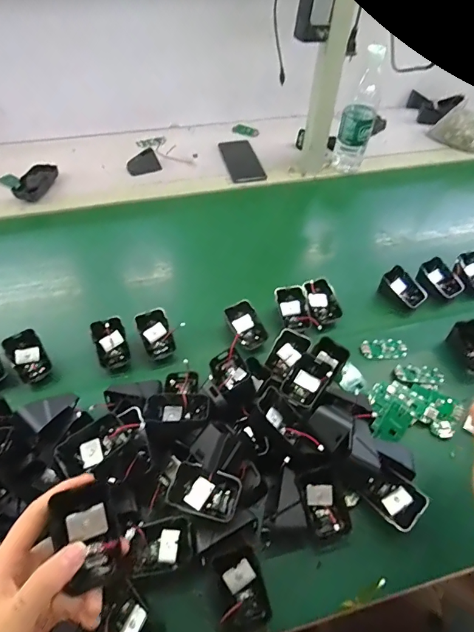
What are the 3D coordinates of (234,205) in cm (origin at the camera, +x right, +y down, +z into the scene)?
(-0.4, -20.9, 75.6)

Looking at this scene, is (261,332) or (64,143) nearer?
(261,332)

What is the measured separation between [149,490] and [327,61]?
73.2 cm

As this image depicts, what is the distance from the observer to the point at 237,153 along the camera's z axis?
90.7cm

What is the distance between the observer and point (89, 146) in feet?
3.002

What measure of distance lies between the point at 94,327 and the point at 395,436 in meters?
0.418

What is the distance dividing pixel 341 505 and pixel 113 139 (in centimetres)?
90.2

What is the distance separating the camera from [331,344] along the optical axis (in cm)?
52.4

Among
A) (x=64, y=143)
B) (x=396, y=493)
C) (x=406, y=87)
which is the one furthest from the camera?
(x=406, y=87)

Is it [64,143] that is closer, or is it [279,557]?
[279,557]

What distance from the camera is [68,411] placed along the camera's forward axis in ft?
1.499

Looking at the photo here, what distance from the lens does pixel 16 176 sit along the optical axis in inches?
31.84

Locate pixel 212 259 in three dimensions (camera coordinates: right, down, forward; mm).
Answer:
(-47, -110, 772)

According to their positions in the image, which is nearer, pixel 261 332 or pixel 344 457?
pixel 344 457

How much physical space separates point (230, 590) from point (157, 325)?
1.079 feet

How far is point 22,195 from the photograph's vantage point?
2.504 ft

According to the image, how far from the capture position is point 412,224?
2.825 ft

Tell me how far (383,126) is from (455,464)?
849 mm

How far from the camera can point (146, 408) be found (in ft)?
1.436

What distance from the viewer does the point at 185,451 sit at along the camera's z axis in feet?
1.435

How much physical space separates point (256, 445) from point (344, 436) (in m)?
0.102

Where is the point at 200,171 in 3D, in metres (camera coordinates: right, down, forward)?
(-0.079, -0.308, 0.855)

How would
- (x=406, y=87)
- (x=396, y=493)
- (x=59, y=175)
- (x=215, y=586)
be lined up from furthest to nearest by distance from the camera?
(x=406, y=87) → (x=59, y=175) → (x=396, y=493) → (x=215, y=586)
